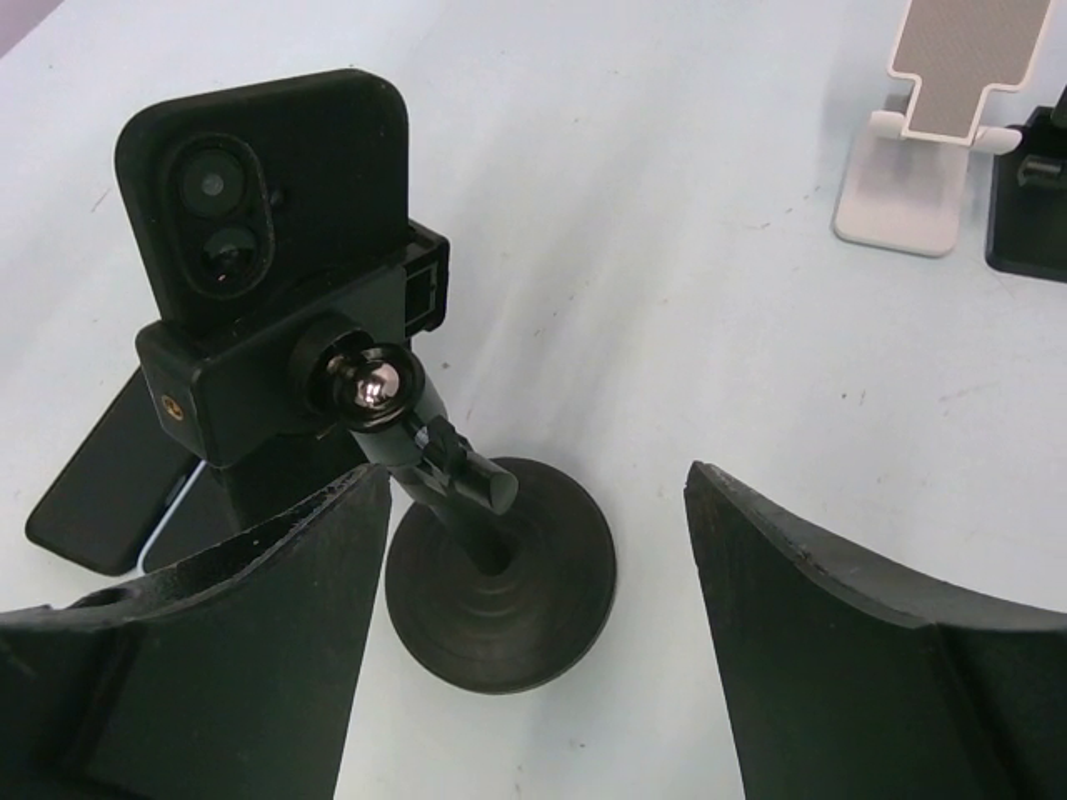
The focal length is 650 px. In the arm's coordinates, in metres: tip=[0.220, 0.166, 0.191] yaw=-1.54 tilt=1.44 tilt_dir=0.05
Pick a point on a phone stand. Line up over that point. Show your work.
Phone stand: at (502, 575)
Going straight down, the gripper lands at: (606, 641)
Error right in the image ≈ -0.047 m
Error up in the image ≈ 0.030 m
Image right, in the arm's axes = (cos(yaw), sin(yaw)) = (cos(-1.54), sin(-1.54)) = (0.031, -1.000)
Image up, in the arm's axes = (-sin(yaw), cos(yaw)) = (1.000, 0.031)
Move = error right × image right + error up × image up = -0.047 × (0.031, -1.000) + 0.030 × (1.000, 0.031) = (0.029, 0.048) m
New position = tip + move = (0.220, 0.166) + (0.029, 0.048) = (0.249, 0.214) m
Length of the move = √(0.029² + 0.048²) = 0.056 m
Already lined up (within 0.02 m)? 0.056 ≥ 0.02, so no
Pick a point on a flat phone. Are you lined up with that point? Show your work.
Flat phone: at (92, 484)
Going straight down, the gripper lands at: (606, 641)
Error right in the image ≈ -0.285 m
Error up in the image ≈ 0.090 m
Image right, in the arm's axes = (cos(yaw), sin(yaw)) = (cos(-1.54), sin(-1.54)) = (0.031, -1.000)
Image up, in the arm's axes = (-sin(yaw), cos(yaw)) = (1.000, 0.031)
Move = error right × image right + error up × image up = -0.285 × (0.031, -1.000) + 0.090 × (1.000, 0.031) = (0.081, 0.288) m
New position = tip + move = (0.220, 0.166) + (0.081, 0.288) = (0.301, 0.454) m
Length of the move = √(0.081² + 0.288²) = 0.299 m
Lined up (within 0.02 m)? 0.299 ≥ 0.02, so no
